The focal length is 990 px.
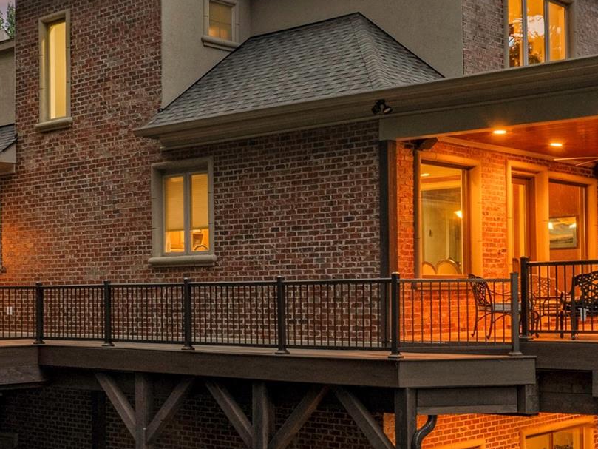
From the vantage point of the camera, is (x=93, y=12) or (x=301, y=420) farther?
(x=93, y=12)

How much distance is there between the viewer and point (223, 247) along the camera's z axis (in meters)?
13.7

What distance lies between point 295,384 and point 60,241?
6508mm

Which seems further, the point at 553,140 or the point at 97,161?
the point at 97,161

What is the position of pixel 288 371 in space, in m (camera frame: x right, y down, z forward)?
(-0.11, 1.60, 10.83)

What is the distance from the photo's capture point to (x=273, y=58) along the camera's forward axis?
1470 centimetres

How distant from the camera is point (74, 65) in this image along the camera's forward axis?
1616 centimetres

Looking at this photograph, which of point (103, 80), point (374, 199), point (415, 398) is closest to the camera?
point (415, 398)

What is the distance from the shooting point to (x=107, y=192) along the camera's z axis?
609 inches

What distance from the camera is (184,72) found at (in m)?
14.9

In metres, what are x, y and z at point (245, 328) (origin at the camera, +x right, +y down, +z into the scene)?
(-0.67, 1.31, 12.60)

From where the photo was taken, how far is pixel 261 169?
43.4ft

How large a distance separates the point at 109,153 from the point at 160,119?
154cm

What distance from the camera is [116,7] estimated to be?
15442 mm

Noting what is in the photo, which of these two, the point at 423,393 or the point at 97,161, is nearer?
the point at 423,393

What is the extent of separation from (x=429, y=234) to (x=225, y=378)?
124 inches

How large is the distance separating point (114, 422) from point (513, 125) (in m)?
8.01

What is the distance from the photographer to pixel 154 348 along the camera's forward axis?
41.3ft

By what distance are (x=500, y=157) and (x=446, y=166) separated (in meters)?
1.14

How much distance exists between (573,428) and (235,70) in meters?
7.34

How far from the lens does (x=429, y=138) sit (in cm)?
1201

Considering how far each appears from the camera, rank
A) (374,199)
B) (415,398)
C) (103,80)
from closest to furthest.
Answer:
(415,398)
(374,199)
(103,80)

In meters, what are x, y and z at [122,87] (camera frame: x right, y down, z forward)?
(-2.70, -2.10, 15.31)
